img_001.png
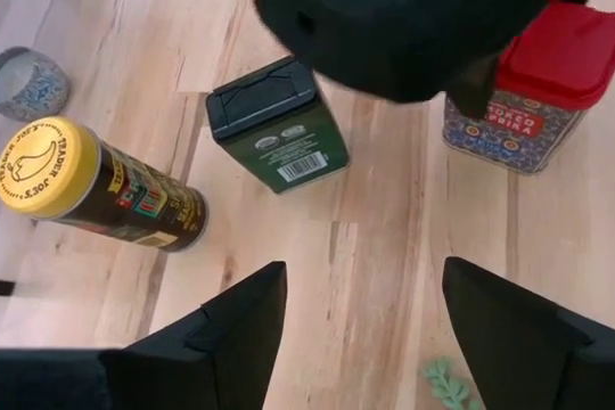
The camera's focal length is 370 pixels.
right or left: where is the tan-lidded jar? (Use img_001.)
left
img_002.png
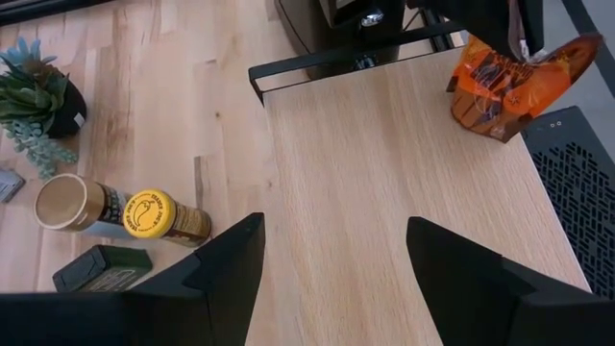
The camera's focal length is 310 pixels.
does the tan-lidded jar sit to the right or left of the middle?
left
